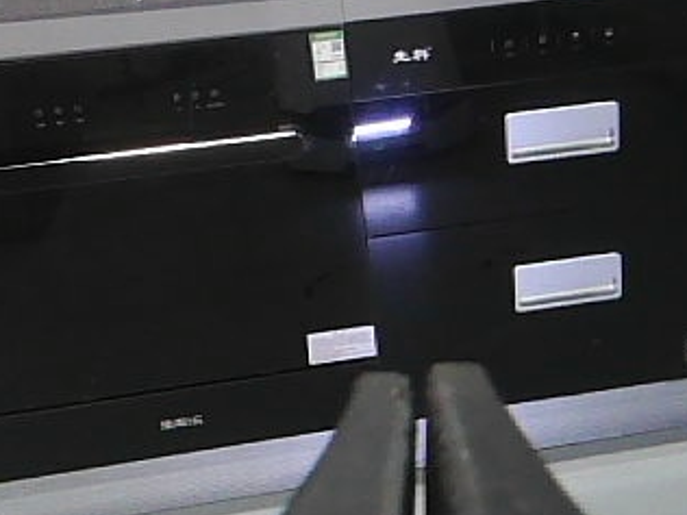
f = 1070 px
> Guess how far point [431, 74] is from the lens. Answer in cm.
144 cm.
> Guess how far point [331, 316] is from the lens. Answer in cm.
158 cm.
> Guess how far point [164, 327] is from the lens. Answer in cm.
156 cm.
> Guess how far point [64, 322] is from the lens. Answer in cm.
154 cm.
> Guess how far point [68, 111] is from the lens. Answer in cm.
142 cm.
